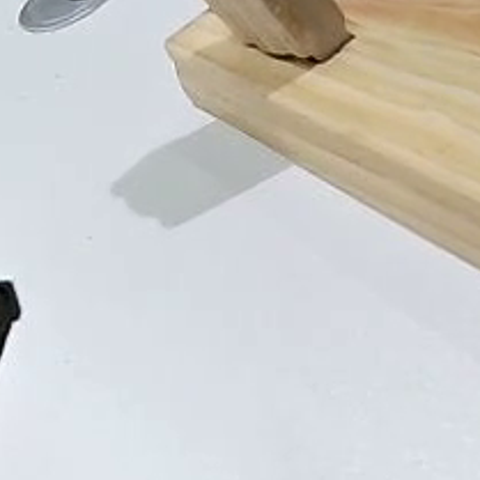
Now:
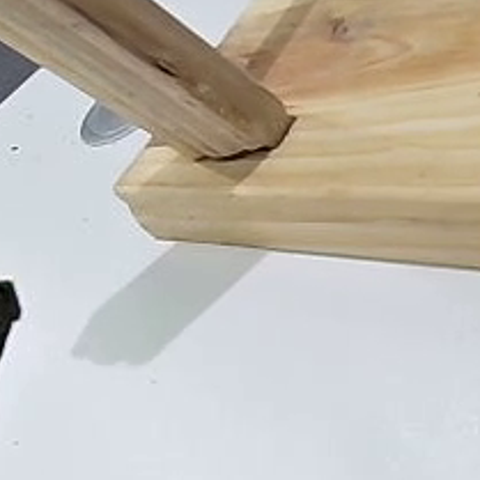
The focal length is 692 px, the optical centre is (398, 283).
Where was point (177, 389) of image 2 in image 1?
[119, 247]
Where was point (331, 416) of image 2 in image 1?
[266, 270]
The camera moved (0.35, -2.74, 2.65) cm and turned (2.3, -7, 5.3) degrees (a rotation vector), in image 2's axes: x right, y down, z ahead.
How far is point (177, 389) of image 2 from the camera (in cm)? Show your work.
Same point in image 1: (119, 247)
Lens distortion: small
With the camera's turn undone = (119, 247) rotated by (-2.3, 7, -5.3) degrees = (212, 297)
Shift in y = 297 − 389 = -92 px
Pixels from centre = 297 − 283 = 14 px
Depth = (focal length × move down − pixels from centre × move ahead) ÷ shift = (692 × (-2.74) − 14 × 2.65) ÷ (-92) = (-1896.08 − 37.1) ÷ (-92) = -1933.18 ÷ (-92) = 21.0 cm
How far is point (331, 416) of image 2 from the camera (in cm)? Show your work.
Same point in image 1: (266, 270)
Lens distortion: small
With the camera's turn undone = (266, 270) rotated by (-2.3, 7, -5.3) degrees = (353, 306)
Shift in y = 306 − 416 = -110 px
Pixels from centre = 306 − 283 = 23 px
Depth = (focal length × move down − pixels from centre × move ahead) ÷ shift = (692 × (-2.74) − 23 × 2.65) ÷ (-110) = (-1896.08 − 60.95) ÷ (-110) = -1957.03 ÷ (-110) = 17.8 cm
